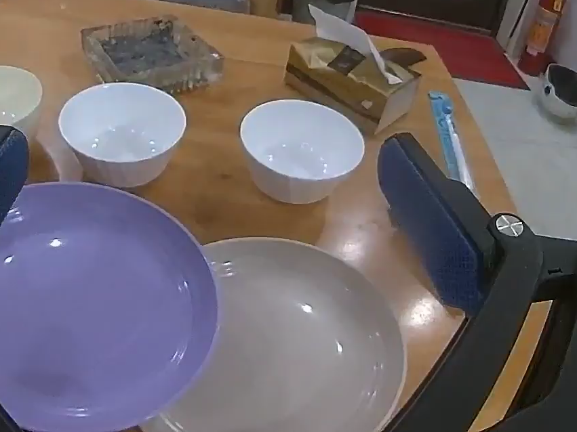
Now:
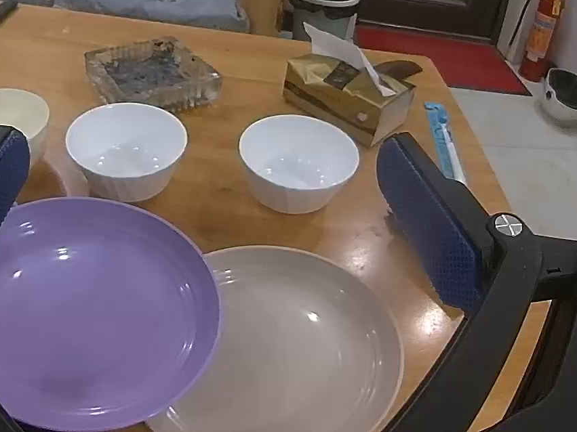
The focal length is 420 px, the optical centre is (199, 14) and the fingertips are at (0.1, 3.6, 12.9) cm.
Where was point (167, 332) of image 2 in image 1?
[162, 329]
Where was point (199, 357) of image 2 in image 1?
[197, 356]
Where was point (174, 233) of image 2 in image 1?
[171, 223]
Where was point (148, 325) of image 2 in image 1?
[143, 320]
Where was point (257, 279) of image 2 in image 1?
[258, 272]
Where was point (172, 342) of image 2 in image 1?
[168, 341]
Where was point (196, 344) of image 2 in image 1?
[193, 341]
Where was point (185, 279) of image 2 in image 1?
[182, 273]
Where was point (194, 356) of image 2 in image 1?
[191, 355]
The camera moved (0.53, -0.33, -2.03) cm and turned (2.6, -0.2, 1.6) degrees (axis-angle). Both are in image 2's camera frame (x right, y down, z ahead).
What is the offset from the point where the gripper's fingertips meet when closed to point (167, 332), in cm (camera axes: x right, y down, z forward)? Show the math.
Same point in image 1: (162, 329)
Lens distortion: too large to triangulate
Estimated depth ≈ 24.5 cm
Right of the camera ≈ -2.4 cm
Down from the camera ≈ 23.7 cm
From the fingertips = (right, down, depth) − fingertips = (-2.4, 23.7, 24.5) − (0.1, 3.6, 12.9) = (-2.5, 20.1, 11.6) cm
If I closed now, would that point be between the fingertips? no
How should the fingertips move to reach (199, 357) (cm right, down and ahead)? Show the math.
Same point in image 1: (197, 356)
Lens distortion: too large to triangulate
Estimated depth ≈ 21.8 cm
Right of the camera ≈ 0.0 cm
Down from the camera ≈ 23.9 cm
From the fingertips = (right, down, depth) − fingertips = (0.0, 23.9, 21.8) − (0.1, 3.6, 12.9) = (-0.1, 20.3, 8.9) cm
If I closed now, would that point be between the fingertips? no
